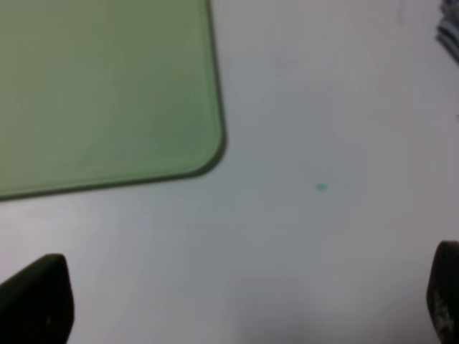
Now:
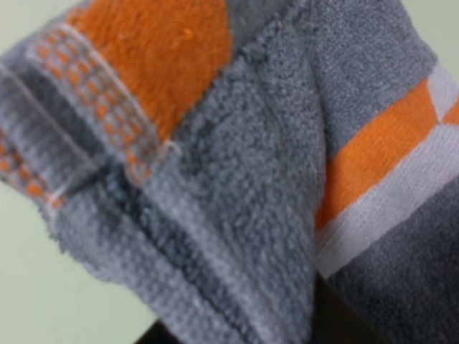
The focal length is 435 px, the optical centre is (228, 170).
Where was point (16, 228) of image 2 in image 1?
out of view
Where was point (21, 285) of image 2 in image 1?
out of view
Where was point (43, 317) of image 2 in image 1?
out of view
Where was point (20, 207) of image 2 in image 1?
out of view
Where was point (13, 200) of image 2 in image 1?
out of view
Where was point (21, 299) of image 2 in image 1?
out of view
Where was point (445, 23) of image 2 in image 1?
out of view
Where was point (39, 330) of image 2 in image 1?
out of view
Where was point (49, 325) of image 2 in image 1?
out of view
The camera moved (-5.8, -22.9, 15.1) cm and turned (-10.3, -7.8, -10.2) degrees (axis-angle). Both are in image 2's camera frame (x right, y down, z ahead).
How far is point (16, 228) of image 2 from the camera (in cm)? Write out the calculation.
Same point in image 1: out of view, so can't triangulate
Depth ≈ 20.5 cm
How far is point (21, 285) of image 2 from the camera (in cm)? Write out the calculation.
Same point in image 1: out of view, so can't triangulate
Depth ≈ 20.4 cm
